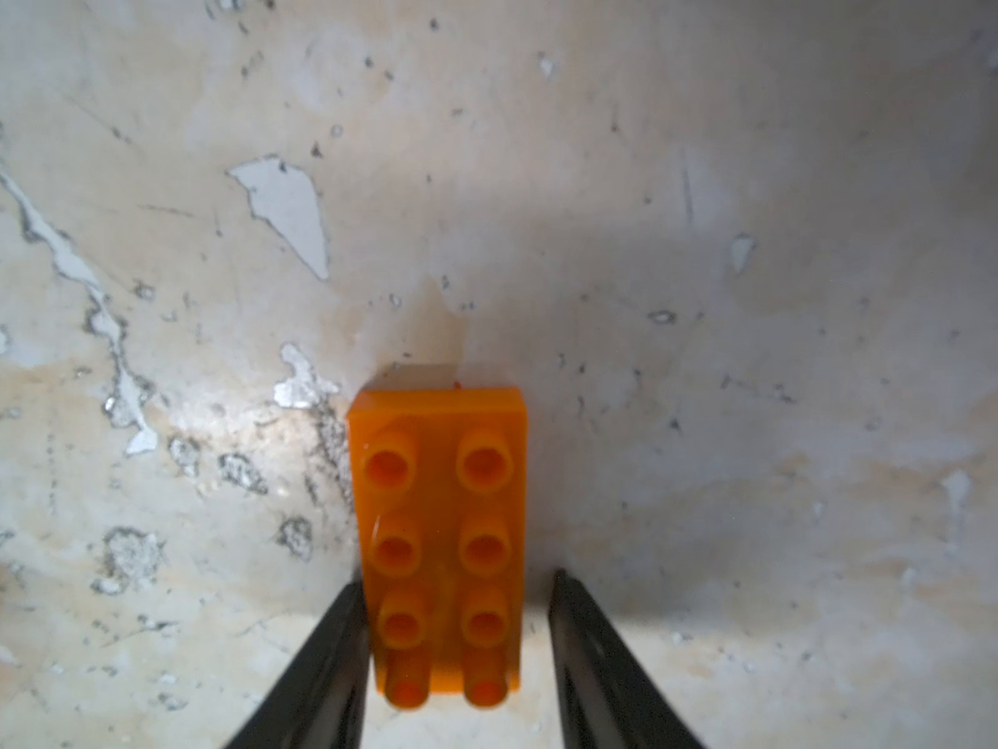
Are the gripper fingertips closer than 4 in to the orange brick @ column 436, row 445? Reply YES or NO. YES.
